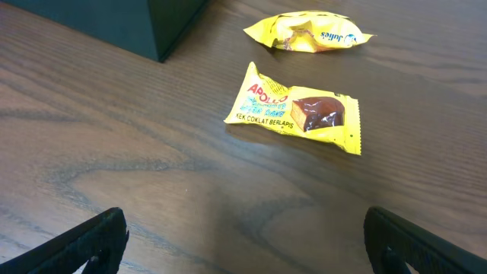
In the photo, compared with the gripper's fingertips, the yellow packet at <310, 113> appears higher.
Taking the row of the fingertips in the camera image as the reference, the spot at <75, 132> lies above it.
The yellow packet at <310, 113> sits 4.9 in from the gripper's fingertips.
